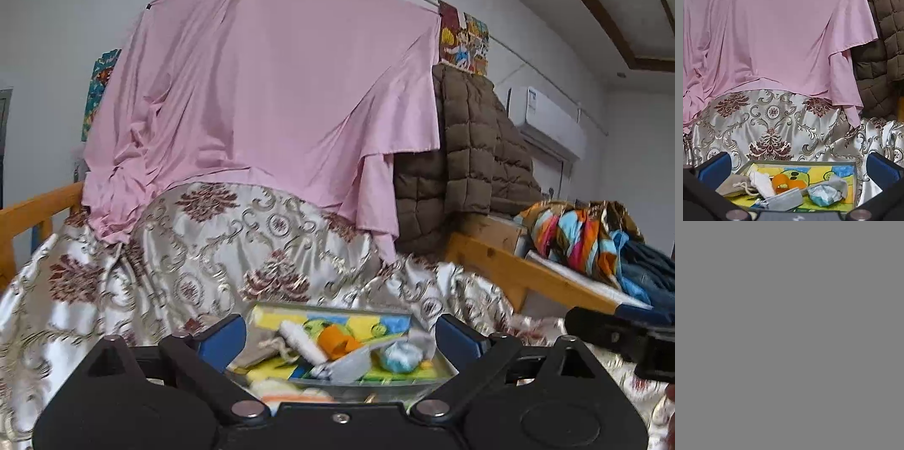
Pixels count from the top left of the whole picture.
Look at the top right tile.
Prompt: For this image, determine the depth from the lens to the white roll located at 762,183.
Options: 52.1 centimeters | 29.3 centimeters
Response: 52.1 centimeters

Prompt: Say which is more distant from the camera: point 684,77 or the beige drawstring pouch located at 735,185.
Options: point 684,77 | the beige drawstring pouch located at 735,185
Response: point 684,77

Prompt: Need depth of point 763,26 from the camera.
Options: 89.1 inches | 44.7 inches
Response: 44.7 inches

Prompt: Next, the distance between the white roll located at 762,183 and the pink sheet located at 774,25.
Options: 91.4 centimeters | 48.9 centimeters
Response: 91.4 centimeters

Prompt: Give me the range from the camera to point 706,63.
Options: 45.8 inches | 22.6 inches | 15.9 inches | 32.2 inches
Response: 45.8 inches

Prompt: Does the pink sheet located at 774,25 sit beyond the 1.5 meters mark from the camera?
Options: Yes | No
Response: No

